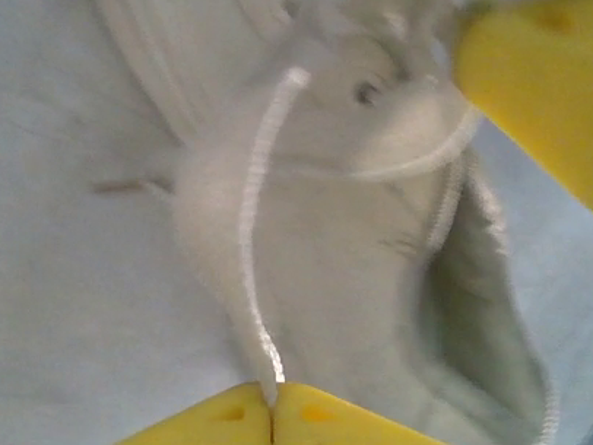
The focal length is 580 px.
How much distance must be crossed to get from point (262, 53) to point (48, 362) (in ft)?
0.388

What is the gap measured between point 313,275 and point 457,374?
53 mm

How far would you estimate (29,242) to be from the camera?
0.177m

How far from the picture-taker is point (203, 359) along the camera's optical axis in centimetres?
21.1

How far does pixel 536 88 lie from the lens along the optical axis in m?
0.093

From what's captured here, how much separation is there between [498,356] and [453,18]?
0.110m

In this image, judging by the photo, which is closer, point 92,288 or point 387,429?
point 387,429

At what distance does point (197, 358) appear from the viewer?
210 millimetres

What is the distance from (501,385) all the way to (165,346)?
0.363ft

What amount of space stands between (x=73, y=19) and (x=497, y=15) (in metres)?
0.140

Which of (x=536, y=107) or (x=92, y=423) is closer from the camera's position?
(x=536, y=107)

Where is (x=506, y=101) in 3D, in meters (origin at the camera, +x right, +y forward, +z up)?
(0.036, 0.099, 0.021)

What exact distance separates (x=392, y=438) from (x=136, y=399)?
0.146m

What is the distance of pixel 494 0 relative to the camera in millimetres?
95

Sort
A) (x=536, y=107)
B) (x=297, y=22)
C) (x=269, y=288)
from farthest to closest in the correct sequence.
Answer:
(x=269, y=288) → (x=297, y=22) → (x=536, y=107)

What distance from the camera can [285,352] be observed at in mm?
184

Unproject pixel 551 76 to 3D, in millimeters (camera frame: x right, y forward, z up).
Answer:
(39, 89, 23)

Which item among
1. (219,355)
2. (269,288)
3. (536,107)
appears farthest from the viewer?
(219,355)

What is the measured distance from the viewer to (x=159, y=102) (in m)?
0.190

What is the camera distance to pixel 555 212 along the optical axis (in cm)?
31.9

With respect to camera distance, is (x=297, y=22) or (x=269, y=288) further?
(x=269, y=288)

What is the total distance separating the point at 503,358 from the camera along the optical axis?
17.4 cm

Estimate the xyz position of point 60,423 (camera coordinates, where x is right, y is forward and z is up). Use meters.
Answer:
(-0.077, 0.185, -0.066)
